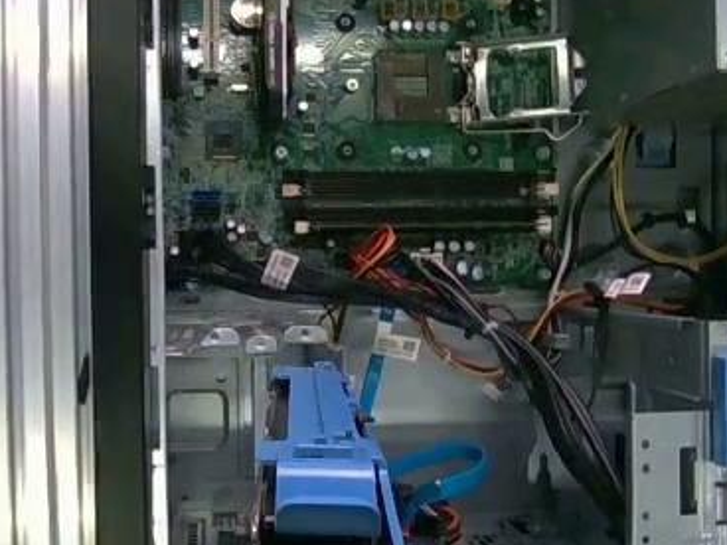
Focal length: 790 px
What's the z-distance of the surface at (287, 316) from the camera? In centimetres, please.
about 45.2 cm
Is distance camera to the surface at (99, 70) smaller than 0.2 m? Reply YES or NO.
NO
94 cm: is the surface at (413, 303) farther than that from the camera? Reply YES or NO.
NO
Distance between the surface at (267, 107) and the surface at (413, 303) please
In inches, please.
about 4.8 in
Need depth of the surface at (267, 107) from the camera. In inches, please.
about 15.3 in
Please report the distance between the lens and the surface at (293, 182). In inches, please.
about 17.2 in
